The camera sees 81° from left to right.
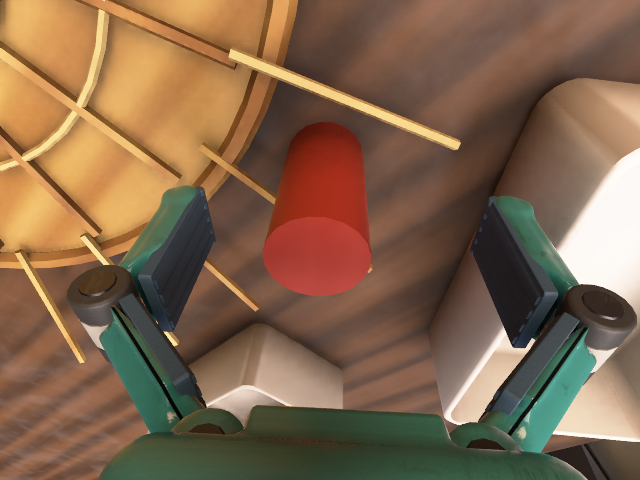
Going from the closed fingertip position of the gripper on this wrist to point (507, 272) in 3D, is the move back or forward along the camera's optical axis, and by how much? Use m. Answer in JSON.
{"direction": "back", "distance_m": 0.025}

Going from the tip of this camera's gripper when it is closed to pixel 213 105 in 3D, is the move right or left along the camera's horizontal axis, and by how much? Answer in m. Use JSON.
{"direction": "left", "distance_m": 0.051}

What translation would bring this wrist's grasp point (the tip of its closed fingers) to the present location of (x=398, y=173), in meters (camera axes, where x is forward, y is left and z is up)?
(0.045, -0.030, 0.024)

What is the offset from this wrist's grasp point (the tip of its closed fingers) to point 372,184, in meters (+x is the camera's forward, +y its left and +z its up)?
(0.049, -0.018, 0.019)

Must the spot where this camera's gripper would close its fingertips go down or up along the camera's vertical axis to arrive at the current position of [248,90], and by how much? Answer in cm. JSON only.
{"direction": "up", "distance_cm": 4.9}

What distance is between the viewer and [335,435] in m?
0.057

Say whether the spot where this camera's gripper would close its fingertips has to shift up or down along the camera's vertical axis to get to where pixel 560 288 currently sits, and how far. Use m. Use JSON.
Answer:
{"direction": "down", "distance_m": 0.021}

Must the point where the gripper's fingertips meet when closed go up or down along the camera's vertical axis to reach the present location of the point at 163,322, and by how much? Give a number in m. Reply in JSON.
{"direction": "down", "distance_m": 0.032}

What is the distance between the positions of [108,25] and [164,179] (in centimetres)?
6.3

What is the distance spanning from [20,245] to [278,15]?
0.188m

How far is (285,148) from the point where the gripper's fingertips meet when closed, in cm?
5.8

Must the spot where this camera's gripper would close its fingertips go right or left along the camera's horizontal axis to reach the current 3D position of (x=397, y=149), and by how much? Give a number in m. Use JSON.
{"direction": "right", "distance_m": 0.027}

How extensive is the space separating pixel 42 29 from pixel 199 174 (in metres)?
0.073

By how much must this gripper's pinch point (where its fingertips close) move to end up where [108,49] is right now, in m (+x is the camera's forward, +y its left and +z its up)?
(0.002, 0.086, 0.062)

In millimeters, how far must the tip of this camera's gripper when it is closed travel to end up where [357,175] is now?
19

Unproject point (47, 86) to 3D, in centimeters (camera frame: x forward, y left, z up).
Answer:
(14.3, 10.4, 5.9)

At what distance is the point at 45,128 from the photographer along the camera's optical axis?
0.523 ft

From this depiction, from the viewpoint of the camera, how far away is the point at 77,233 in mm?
198

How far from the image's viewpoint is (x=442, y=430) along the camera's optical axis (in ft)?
0.193

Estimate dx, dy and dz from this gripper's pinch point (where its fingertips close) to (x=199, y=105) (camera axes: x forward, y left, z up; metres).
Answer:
(0.014, 0.056, 0.046)
